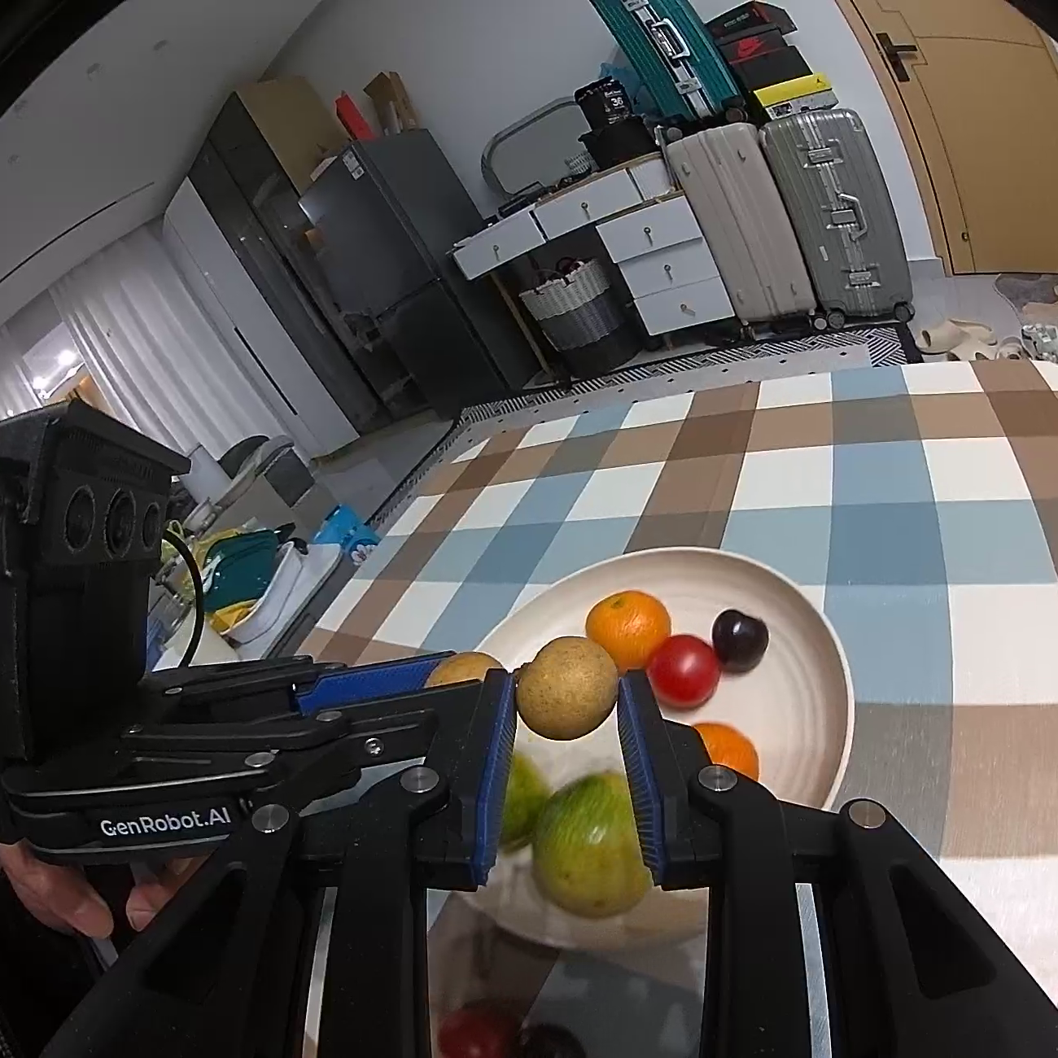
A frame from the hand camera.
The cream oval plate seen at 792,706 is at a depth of 0.19 metres.
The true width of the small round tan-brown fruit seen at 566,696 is 0.02 metres.
